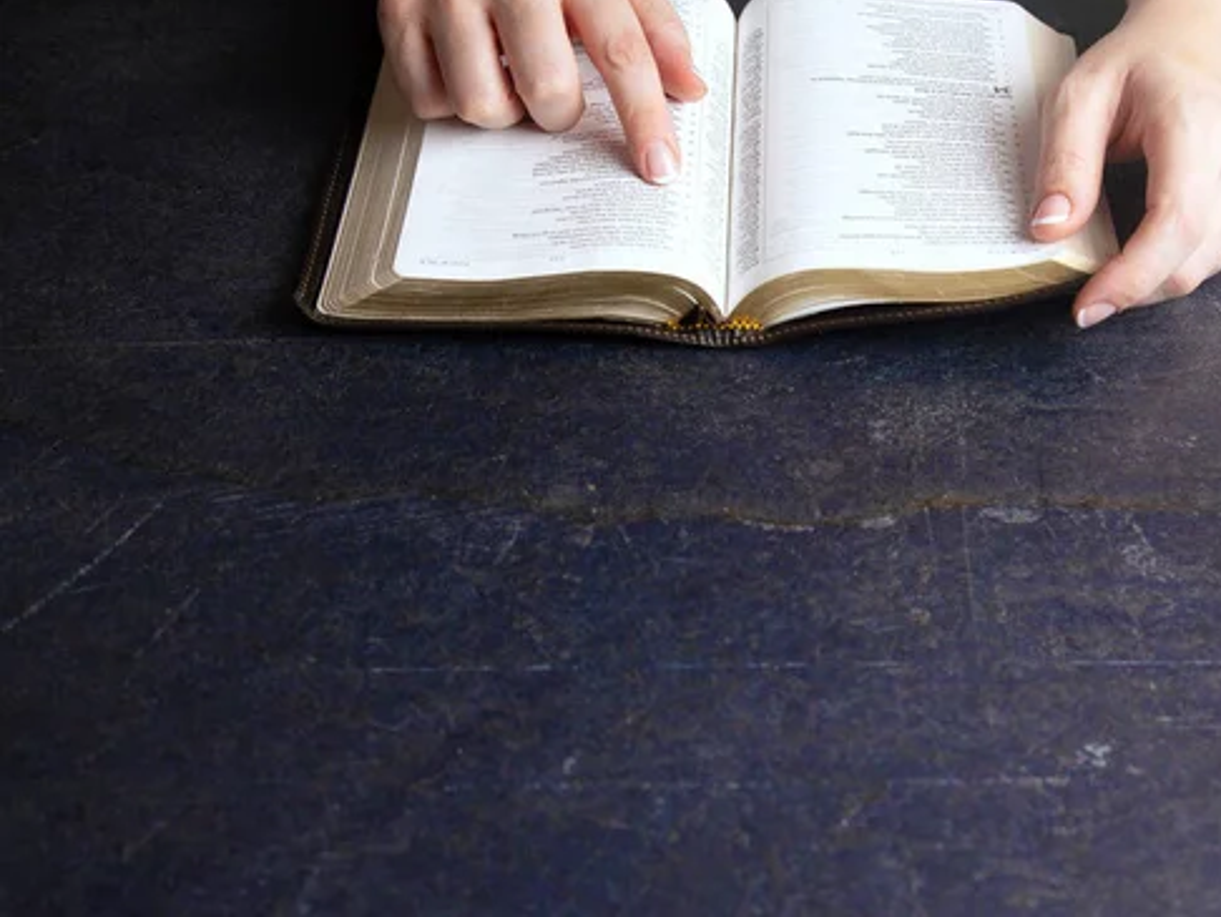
The distance from the camera to the open book located at 754,192 is 87.1 cm.
